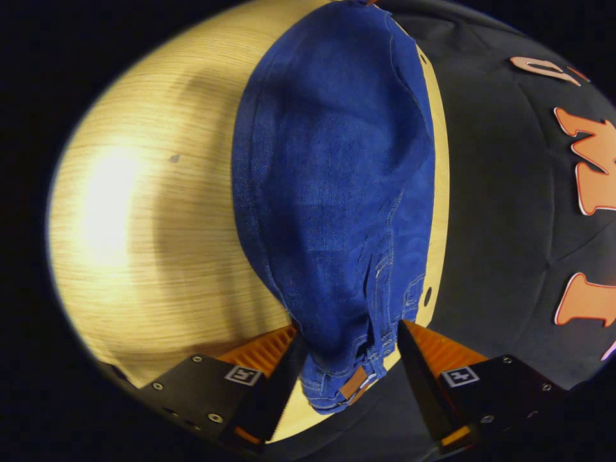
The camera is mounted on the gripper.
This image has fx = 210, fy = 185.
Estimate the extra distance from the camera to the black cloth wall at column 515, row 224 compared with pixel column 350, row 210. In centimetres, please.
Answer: Approximately 16.7cm
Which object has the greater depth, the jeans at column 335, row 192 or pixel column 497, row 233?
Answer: Pixel column 497, row 233
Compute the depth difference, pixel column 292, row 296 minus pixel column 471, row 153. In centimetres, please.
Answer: Approximately -27.1cm
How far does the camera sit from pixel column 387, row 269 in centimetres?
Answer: Approximately 18.3cm
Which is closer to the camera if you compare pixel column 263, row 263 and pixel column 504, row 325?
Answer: Pixel column 263, row 263
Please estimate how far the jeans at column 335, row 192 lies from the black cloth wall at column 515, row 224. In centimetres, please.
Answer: Approximately 48.9cm
